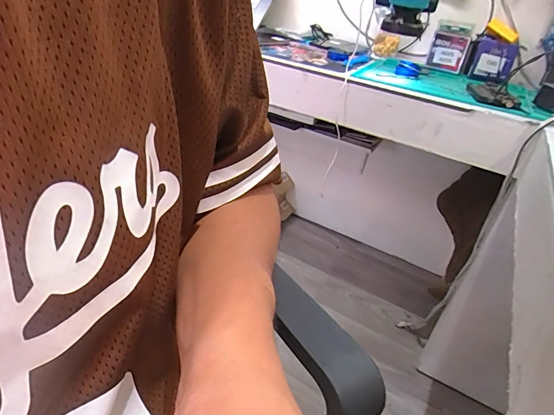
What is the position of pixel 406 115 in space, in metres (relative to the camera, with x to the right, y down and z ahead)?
(0.282, -0.201, 0.809)

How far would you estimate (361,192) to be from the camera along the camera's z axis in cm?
156.1

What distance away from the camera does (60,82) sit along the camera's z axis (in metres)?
0.134

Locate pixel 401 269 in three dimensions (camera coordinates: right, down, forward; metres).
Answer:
(0.507, 0.253, 1.520)

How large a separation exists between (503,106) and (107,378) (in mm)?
818

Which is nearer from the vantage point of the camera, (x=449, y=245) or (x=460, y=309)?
(x=460, y=309)

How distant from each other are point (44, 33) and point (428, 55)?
3.129 feet

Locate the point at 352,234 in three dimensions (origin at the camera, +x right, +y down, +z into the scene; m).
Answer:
(0.333, 0.121, 1.636)

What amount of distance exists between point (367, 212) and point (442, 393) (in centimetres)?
72.9

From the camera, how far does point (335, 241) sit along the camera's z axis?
1.585 m

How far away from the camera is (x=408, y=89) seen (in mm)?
841

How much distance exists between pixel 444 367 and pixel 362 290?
0.408 metres

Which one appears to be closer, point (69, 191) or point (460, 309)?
point (69, 191)

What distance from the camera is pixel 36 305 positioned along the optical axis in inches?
5.49

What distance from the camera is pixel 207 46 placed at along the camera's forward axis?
0.208 m

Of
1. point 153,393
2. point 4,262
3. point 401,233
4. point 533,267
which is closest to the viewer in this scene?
point 4,262

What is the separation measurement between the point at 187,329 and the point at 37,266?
3.16 inches

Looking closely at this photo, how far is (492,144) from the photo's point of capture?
2.517 feet

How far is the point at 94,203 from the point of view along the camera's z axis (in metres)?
0.148

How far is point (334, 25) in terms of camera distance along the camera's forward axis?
111.3cm

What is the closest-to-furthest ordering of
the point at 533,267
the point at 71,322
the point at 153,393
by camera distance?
1. the point at 71,322
2. the point at 153,393
3. the point at 533,267

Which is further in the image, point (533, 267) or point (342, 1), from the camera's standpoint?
point (342, 1)

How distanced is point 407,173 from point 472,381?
2.297 feet
